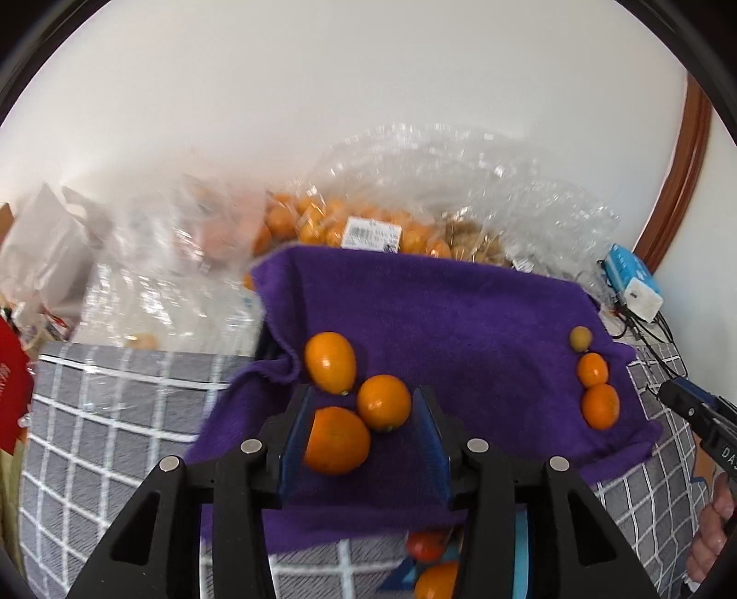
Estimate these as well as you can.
Who is nearer to the camera, the purple towel at pixel (442, 314) or pixel (445, 455)?
=> Pixel (445, 455) is nearer.
When you look at this picture and think about how far things are from the camera, which would you say is nearer, pixel (340, 451) or pixel (295, 197)?
=> Closer: pixel (340, 451)
Please tell me the depth of pixel (261, 269) as seen from the camera. I need it in inches.
=> Depth: 8.5 inches.
